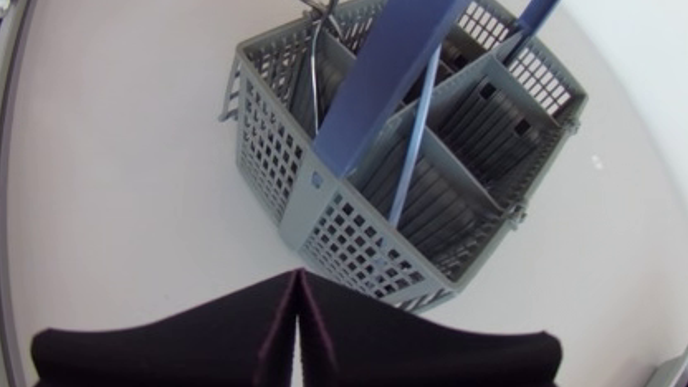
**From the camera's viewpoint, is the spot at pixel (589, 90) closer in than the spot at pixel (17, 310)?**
no

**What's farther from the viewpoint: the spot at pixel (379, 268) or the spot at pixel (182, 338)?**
the spot at pixel (379, 268)

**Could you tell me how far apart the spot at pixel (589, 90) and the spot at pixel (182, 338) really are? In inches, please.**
24.7 inches

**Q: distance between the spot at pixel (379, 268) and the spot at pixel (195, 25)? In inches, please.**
11.2 inches

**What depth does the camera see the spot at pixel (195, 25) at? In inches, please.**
12.5 inches

